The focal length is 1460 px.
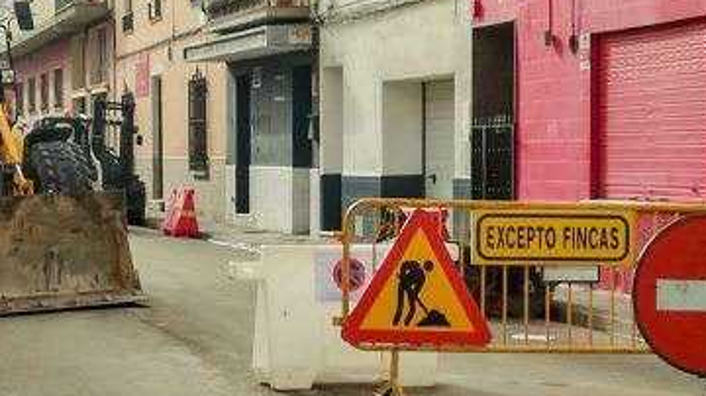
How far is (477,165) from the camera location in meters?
18.0

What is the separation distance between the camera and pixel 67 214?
1291 cm

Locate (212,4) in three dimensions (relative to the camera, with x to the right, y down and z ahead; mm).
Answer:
(-2547, -3513, 26344)

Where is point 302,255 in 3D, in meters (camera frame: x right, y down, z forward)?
(-0.30, 0.35, 8.83)

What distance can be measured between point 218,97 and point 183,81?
2305 mm

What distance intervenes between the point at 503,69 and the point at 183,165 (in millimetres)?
14409

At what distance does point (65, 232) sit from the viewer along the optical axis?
12.9 m

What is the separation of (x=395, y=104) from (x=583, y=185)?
5.78 metres

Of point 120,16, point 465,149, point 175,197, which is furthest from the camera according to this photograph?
point 120,16

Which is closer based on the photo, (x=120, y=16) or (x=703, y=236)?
(x=703, y=236)

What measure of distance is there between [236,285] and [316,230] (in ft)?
26.7

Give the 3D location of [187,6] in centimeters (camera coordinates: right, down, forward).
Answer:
(-341, -394, 2984)

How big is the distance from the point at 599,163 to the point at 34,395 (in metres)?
8.60

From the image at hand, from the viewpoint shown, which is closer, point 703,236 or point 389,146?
point 703,236

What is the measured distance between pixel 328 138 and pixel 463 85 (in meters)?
5.17

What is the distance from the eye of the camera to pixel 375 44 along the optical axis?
2119 centimetres

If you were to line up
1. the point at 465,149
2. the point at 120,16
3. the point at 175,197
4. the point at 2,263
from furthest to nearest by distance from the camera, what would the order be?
1. the point at 120,16
2. the point at 175,197
3. the point at 465,149
4. the point at 2,263

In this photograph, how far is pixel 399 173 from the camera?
2119 cm

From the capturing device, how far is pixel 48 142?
574 inches

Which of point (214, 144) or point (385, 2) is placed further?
point (214, 144)

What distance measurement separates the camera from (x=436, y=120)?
2069 centimetres

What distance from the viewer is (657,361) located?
10.5 m

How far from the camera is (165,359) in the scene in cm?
989
